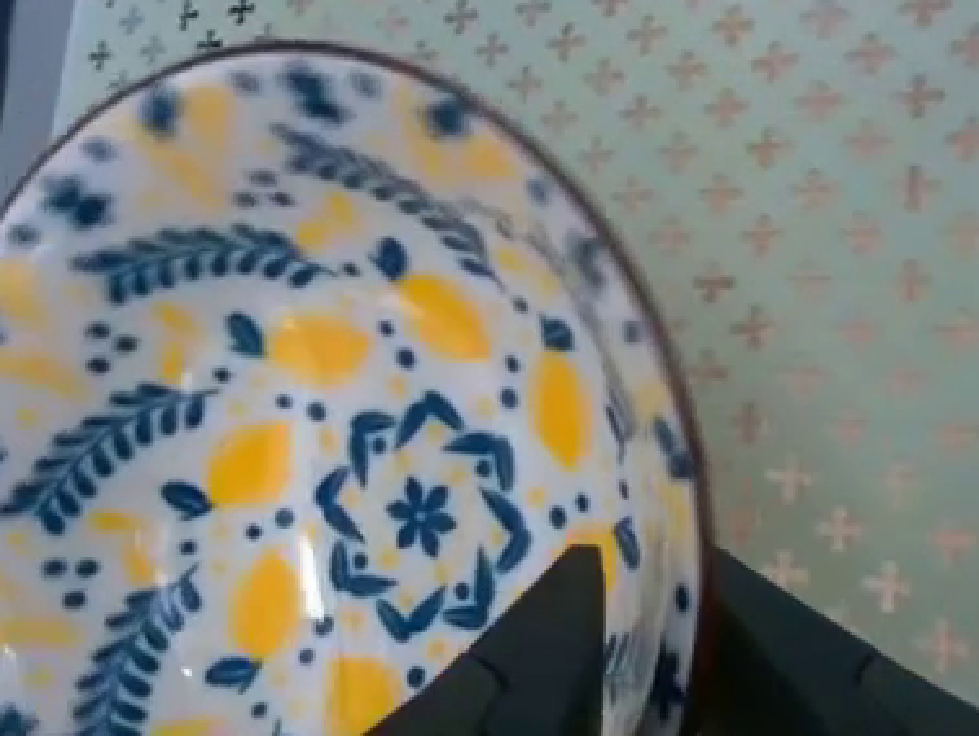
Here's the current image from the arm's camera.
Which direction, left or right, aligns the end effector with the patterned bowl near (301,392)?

I'd say left.

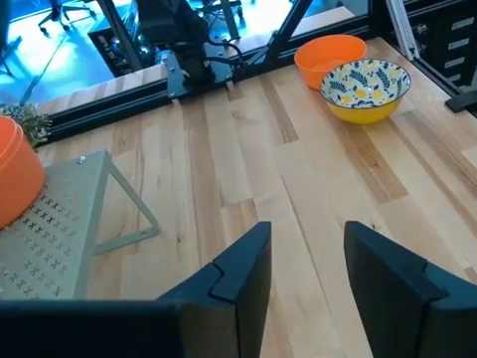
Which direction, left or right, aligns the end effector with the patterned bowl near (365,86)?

I'd say right.

